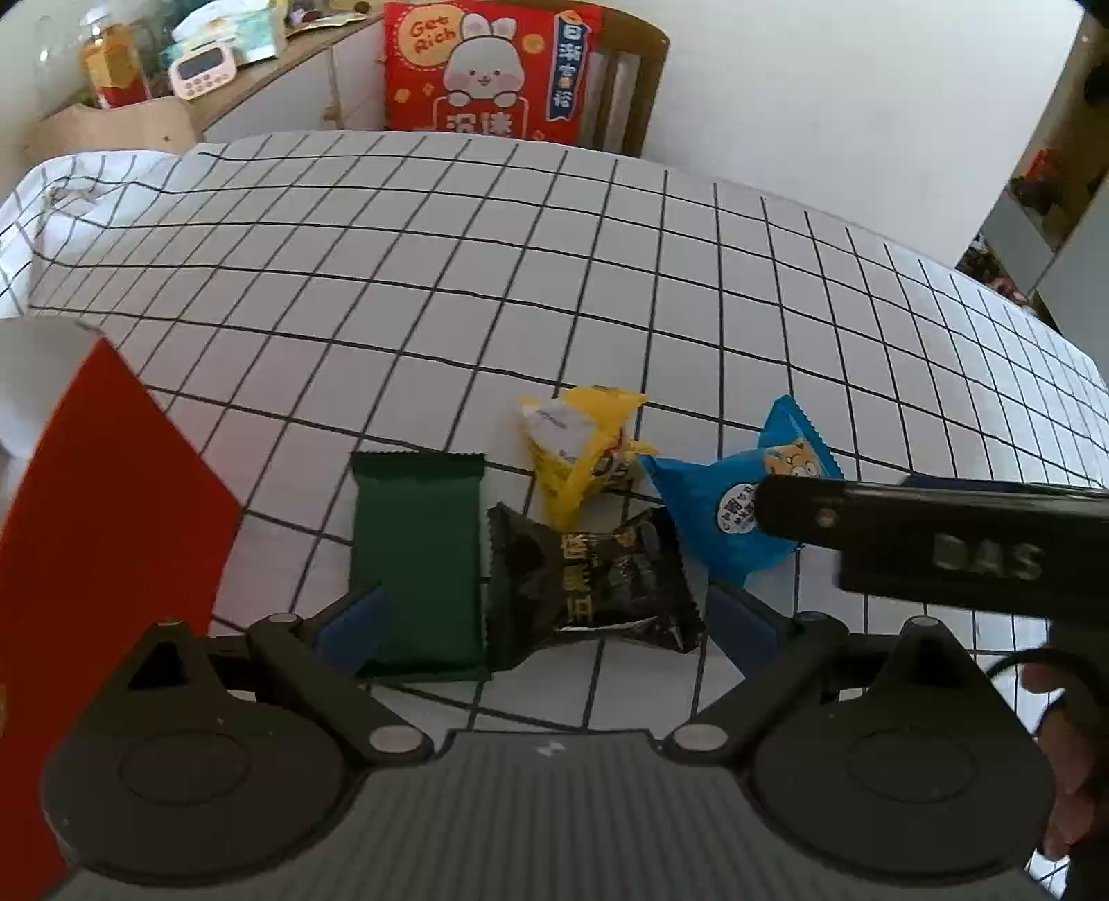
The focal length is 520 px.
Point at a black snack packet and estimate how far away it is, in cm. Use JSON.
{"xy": [556, 586], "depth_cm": 15.2}
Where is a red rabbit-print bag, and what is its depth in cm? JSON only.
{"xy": [468, 67], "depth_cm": 63.1}
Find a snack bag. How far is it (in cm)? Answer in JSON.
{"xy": [710, 502], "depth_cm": 17.2}
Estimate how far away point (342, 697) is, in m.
0.07
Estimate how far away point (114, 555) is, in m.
0.11
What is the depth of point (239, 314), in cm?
24.1
